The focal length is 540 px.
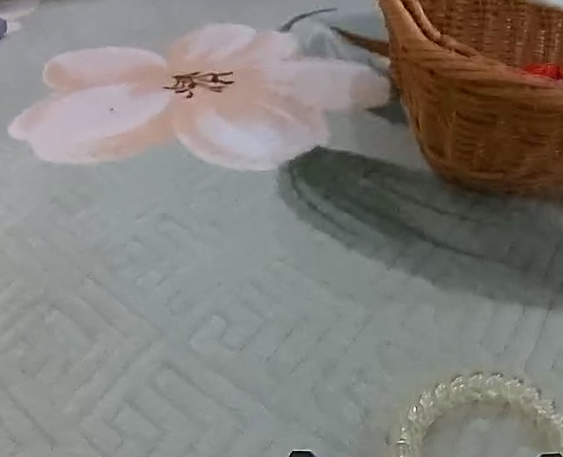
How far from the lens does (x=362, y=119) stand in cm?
27.2

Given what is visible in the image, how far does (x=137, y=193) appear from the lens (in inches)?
8.40

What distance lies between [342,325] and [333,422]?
0.114 ft

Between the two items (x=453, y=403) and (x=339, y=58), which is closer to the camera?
(x=453, y=403)

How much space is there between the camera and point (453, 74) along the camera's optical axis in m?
0.174

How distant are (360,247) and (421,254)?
2.2 centimetres

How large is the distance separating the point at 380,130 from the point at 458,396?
0.518 ft

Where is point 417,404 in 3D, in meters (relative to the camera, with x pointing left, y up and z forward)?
(-0.035, -0.047, 0.135)

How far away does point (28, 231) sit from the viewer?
0.638 ft

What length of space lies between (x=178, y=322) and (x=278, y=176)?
86 millimetres

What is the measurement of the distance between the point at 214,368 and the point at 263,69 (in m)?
0.215

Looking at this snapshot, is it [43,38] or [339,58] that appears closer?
[339,58]

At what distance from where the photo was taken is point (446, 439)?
0.425 feet

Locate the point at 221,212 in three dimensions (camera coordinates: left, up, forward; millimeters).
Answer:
(23, 6, 204)

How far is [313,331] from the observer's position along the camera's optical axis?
0.160m

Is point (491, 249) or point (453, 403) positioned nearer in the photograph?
point (453, 403)

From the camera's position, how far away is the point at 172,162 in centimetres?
23.2

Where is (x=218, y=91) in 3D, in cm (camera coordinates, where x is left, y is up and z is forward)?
(3.7, 7.5, 28.9)

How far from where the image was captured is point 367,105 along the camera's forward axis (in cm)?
28.7

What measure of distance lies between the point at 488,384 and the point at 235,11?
0.372m

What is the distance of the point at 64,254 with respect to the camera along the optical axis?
18.4 centimetres

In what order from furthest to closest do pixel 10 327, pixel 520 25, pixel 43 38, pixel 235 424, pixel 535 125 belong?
pixel 43 38, pixel 520 25, pixel 535 125, pixel 10 327, pixel 235 424

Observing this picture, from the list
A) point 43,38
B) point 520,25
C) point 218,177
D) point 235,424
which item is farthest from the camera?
point 43,38
